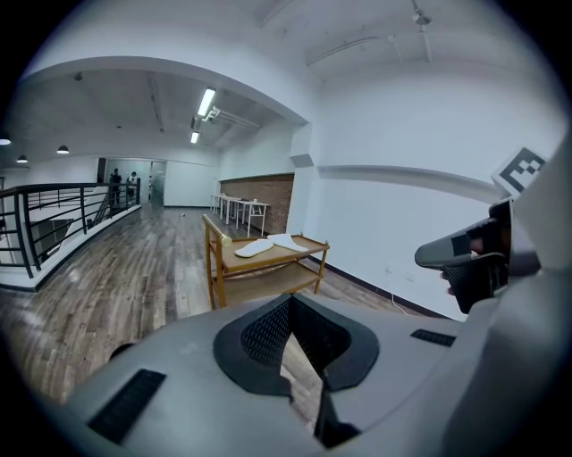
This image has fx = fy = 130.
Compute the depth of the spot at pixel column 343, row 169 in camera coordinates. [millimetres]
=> 1718 mm.
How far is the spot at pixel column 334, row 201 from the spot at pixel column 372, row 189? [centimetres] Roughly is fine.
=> 54 cm.
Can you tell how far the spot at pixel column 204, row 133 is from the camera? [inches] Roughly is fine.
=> 159 in.
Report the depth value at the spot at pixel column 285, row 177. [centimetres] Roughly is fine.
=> 263 cm.
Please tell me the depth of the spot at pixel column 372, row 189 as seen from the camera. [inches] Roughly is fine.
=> 58 in.
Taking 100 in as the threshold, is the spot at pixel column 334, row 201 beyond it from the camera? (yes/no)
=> No.
